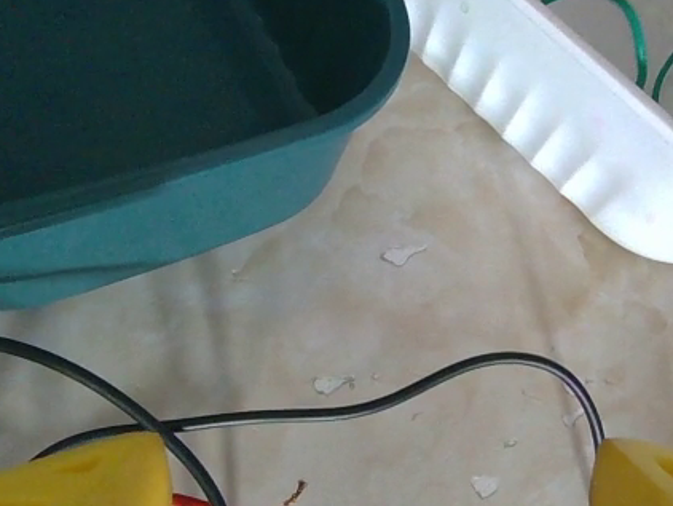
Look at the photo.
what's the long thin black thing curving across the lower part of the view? It's a black cable lying across the surface.
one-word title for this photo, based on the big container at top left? Tub
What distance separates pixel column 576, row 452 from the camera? Pixel column 576, row 452 sits about 193 mm away.
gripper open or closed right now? Open, yellow fingers wide apart
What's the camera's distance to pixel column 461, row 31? Pixel column 461, row 31 sits about 223 mm away.
